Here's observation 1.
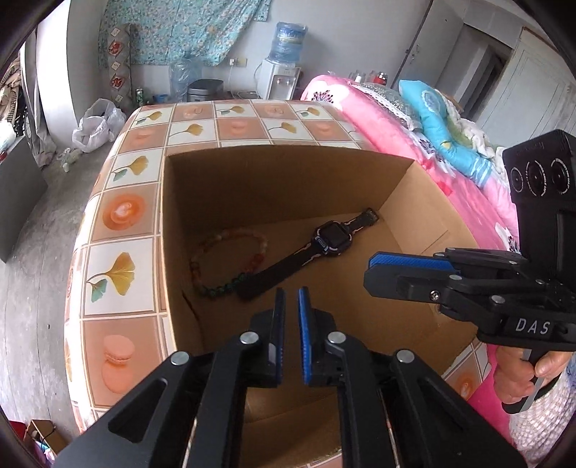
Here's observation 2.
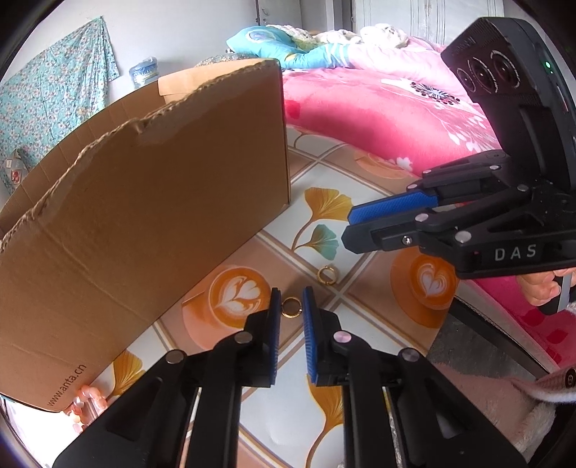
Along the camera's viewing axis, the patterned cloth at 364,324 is 118 millimetres out.
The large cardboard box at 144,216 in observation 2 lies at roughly 87 millimetres from the camera.
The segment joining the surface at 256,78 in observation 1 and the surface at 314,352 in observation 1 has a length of 2129 millimetres.
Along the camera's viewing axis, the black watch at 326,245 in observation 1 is 265 millimetres out.
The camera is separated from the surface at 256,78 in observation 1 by 1557 millimetres.
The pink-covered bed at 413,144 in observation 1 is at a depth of 488 millimetres.
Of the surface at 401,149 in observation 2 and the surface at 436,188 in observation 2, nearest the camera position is the surface at 436,188 in observation 2.
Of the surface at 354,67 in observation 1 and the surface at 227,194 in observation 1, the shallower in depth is the surface at 227,194 in observation 1.
